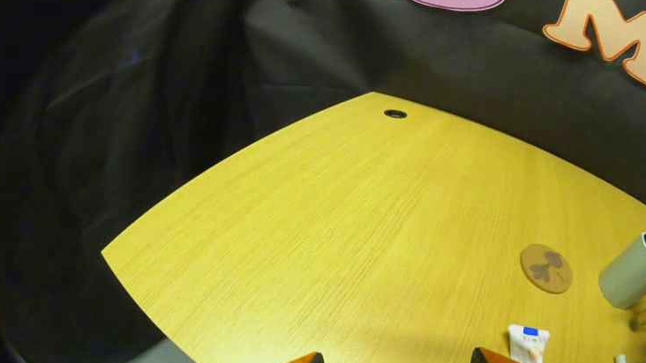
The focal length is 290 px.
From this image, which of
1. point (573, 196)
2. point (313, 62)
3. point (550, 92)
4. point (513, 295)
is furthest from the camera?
point (313, 62)

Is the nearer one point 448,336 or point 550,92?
point 448,336

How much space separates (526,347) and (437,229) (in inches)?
7.52

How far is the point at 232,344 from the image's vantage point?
0.665 feet

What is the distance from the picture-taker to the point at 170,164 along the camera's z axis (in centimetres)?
73.2

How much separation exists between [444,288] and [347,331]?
0.11 metres

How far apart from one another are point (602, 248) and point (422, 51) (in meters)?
0.62

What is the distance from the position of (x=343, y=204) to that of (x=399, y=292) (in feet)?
0.49

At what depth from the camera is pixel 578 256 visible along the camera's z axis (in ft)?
0.87

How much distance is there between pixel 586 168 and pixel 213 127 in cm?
102.6

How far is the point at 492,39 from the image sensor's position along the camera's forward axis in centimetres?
48.9

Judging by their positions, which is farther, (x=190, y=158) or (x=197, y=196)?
(x=190, y=158)

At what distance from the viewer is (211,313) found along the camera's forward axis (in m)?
0.23

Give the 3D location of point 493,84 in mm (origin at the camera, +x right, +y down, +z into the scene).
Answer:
(373, -290, 552)

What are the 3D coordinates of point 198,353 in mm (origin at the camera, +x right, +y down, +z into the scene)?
(-127, 159, 193)

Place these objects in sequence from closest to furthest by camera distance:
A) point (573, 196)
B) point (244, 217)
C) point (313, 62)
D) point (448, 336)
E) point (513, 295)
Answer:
point (448, 336) → point (513, 295) → point (244, 217) → point (573, 196) → point (313, 62)

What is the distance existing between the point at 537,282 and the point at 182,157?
0.86 m

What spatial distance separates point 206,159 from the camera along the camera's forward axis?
0.82 metres

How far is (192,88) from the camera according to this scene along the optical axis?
2.169ft

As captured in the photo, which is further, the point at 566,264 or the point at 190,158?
the point at 190,158

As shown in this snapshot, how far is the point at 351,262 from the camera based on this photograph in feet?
0.92

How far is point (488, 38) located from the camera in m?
0.49

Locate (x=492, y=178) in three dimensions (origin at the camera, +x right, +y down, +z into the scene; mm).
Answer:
(284, -17, 422)
